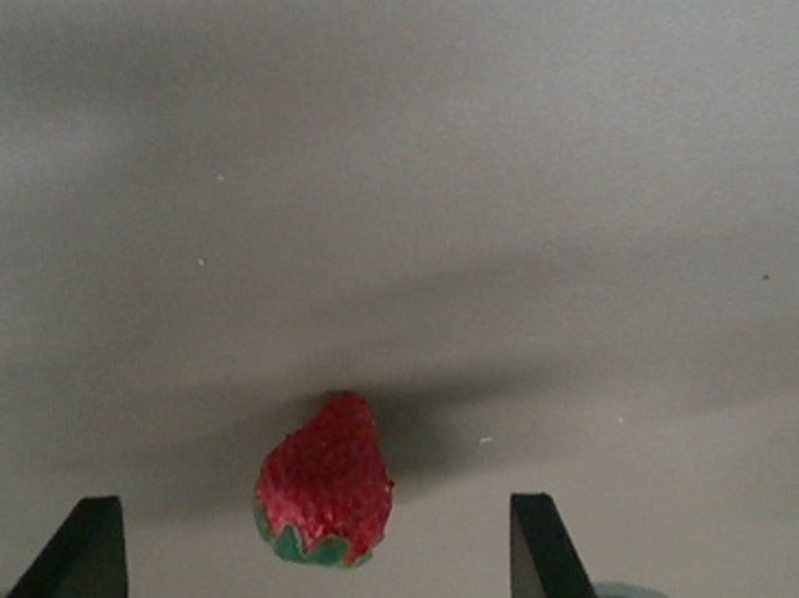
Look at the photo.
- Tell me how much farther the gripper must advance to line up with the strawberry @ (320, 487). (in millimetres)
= 13
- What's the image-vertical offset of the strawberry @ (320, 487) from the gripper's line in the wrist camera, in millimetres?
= up 2
